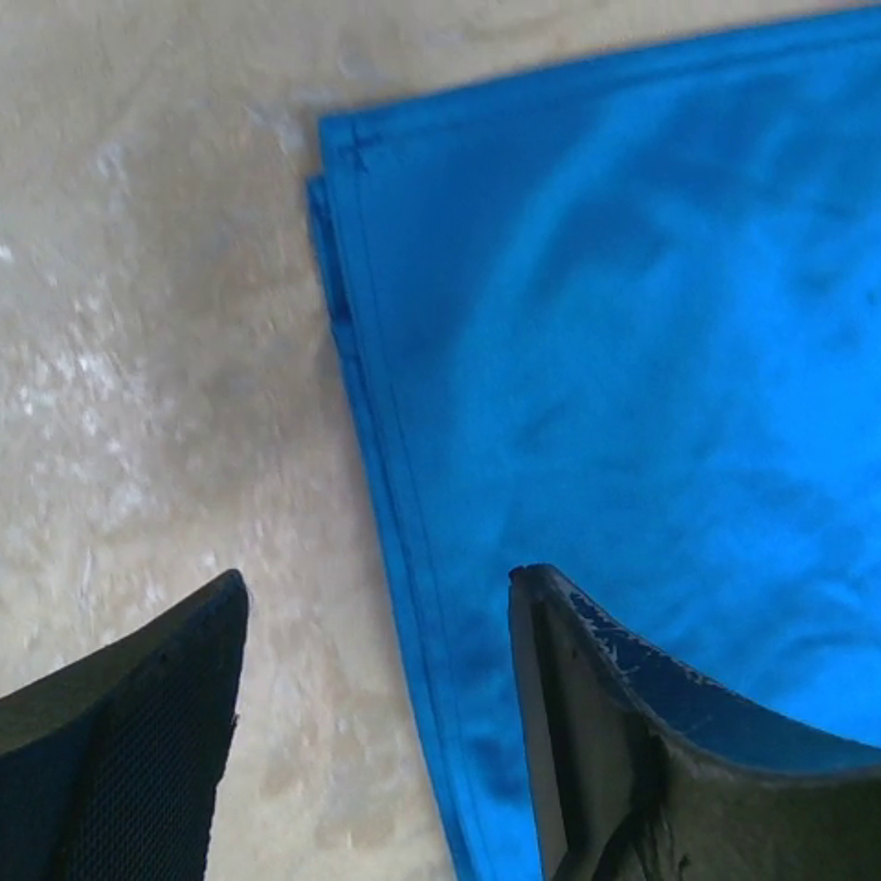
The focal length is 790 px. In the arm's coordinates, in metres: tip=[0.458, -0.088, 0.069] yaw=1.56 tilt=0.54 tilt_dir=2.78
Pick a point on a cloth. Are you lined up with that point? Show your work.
Cloth: pixel (753, 274)
Where the gripper would land: (357, 483)
Error right in the picture ~ 0.101 m
Error up in the picture ~ 0.050 m
Picture right, in the arm's axes = (cos(yaw), sin(yaw)) = (cos(1.56), sin(1.56)) = (0.011, 1.000)
Picture up, in the arm's axes = (-sin(yaw), cos(yaw)) = (-1.000, 0.011)
Move = error right * picture right + error up * picture up = 0.101 * (0.011, 1.000) + 0.050 * (-1.000, 0.011) = (-0.049, 0.102) m
Target = tip + move = (0.458, -0.088) + (-0.049, 0.102) = (0.409, 0.014) m
Length of the move = sqrt((-0.049)**2 + 0.102**2) = 0.113 m
Lined up (within 0.02 m)? 0.113 >= 0.02, so no
